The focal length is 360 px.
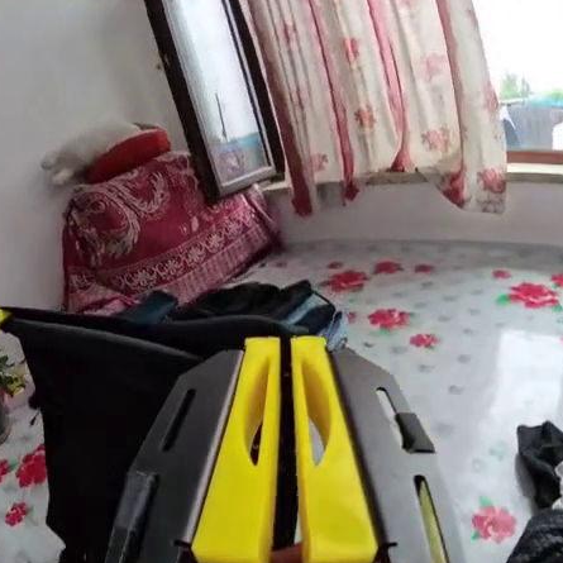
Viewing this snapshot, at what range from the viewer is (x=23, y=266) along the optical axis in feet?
5.341

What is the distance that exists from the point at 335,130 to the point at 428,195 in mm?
605

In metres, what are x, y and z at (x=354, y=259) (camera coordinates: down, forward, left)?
(-0.126, 2.005, -0.412)

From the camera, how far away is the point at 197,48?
186.6 centimetres

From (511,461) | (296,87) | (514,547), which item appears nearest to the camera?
(514,547)

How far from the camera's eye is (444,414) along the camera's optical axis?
871 mm

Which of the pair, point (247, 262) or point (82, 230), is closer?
point (82, 230)

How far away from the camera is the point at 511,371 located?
3.147ft

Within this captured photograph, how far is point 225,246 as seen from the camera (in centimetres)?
207.3

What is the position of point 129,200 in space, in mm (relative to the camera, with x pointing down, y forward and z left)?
(-421, 1677, 743)

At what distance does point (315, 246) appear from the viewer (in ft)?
7.555

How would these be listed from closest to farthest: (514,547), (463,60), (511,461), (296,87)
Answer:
(514,547) → (511,461) → (463,60) → (296,87)

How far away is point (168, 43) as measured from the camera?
66.18 inches

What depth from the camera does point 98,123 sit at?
1880 mm

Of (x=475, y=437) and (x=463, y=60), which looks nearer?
(x=475, y=437)

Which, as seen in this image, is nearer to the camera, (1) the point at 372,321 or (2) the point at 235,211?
(1) the point at 372,321

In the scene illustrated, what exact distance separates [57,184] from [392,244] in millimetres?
1909

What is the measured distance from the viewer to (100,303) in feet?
5.324

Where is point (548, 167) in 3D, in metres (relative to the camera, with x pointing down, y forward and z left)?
(-0.634, 1.521, -1.353)

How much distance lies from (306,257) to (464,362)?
50.04 inches

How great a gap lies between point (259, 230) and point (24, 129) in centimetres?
151.5

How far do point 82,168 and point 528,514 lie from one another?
2287 mm

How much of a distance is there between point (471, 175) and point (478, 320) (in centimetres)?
75.6
